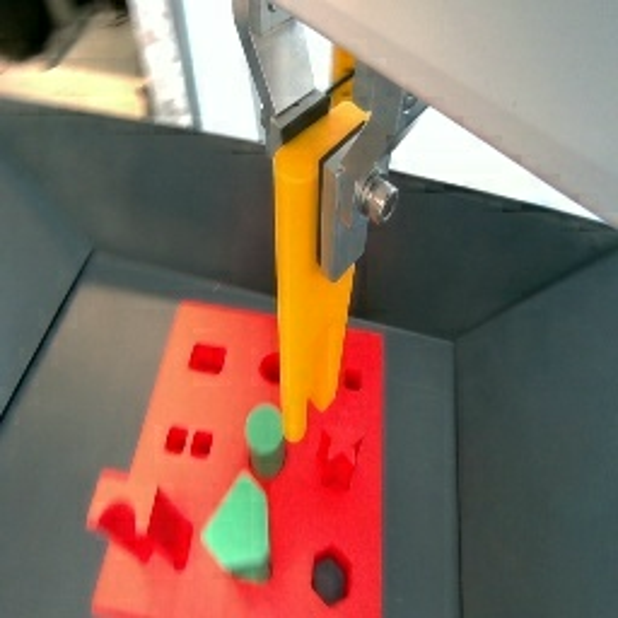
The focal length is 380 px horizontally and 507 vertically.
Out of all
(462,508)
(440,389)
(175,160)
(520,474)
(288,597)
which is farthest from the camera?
(440,389)

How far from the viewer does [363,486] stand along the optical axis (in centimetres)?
34.4

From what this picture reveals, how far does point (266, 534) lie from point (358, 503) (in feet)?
0.43

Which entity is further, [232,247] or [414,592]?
[232,247]

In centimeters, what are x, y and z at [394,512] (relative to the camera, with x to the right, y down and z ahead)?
(9.4, 15.6, 38.2)

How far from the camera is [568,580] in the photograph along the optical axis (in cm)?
29.2

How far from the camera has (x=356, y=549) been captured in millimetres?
320

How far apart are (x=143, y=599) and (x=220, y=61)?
0.42m

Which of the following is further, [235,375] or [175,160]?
[175,160]

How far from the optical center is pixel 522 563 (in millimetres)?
319

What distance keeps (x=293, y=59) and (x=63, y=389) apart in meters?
0.43

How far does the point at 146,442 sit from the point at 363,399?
213mm

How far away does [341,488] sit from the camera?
13.45 inches

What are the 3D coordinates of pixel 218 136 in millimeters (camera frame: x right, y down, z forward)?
(-88, -137, 397)

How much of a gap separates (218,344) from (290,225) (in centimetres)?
28.8

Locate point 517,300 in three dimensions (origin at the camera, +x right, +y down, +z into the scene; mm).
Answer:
(244, -7, 424)

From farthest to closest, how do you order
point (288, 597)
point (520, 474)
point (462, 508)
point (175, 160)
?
point (175, 160) → point (462, 508) → point (520, 474) → point (288, 597)

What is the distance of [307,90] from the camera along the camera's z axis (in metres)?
0.13

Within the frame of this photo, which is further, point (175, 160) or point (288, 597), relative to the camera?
point (175, 160)

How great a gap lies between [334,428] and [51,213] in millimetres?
426

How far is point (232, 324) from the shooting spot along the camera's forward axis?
416 mm

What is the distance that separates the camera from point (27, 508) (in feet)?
1.22

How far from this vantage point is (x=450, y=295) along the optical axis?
441mm
